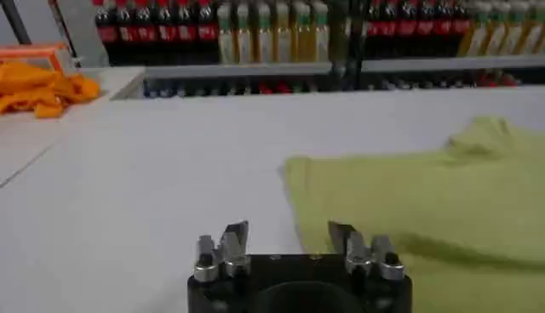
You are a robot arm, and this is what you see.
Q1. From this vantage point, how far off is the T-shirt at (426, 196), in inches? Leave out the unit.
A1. 13.3

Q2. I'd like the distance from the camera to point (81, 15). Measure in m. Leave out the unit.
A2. 0.991

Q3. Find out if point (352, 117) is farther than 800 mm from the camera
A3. no

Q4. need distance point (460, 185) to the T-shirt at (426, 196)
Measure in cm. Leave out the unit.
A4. 5.5

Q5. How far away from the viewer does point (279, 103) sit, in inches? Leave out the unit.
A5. 23.1

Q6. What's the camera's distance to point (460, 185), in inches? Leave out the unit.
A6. 13.9

